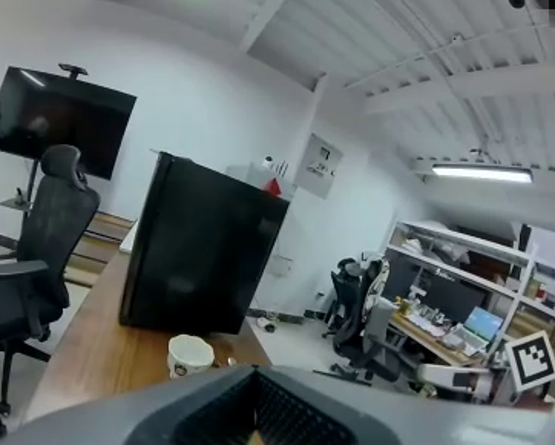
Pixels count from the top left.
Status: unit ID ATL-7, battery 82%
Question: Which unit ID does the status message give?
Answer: The unit ID is ATL-7.

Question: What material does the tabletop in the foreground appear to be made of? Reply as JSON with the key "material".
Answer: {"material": "wood"}

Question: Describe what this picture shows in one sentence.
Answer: A tilted view of an office or lab shows a wooden table with a light-coloured cup and a large black boxy object on it, with office chairs, a wall-mounted style screen and a cluttered desk with a laptop in the background.

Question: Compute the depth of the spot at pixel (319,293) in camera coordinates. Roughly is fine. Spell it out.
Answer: nine feet

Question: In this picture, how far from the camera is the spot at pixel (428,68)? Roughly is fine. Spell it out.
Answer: six feet

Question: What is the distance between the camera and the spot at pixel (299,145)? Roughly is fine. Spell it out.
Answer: eight feet

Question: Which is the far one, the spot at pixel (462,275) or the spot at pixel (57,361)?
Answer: the spot at pixel (462,275)

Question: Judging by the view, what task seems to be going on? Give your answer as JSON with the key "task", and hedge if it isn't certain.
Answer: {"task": "possibly a gripper approaching items on a tabletop, though the exact task is unclear"}

